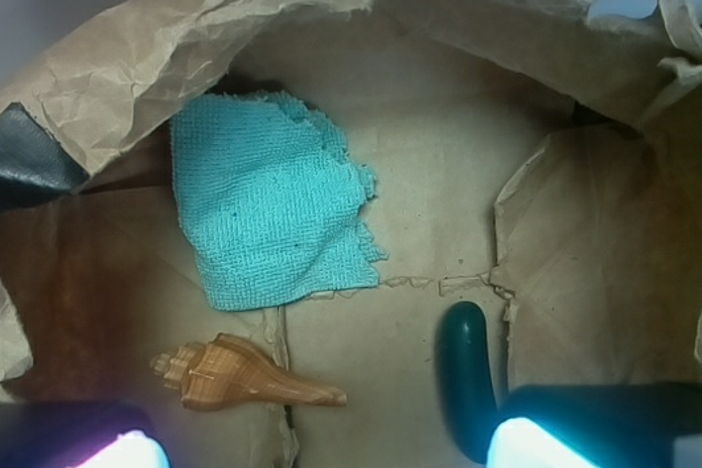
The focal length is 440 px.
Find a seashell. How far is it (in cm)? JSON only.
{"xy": [243, 376], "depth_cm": 18.1}
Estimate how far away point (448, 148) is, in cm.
19.9
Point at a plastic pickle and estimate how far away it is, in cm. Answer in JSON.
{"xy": [464, 373], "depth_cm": 18.9}
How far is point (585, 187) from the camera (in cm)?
19.3
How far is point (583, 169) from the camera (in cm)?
19.1
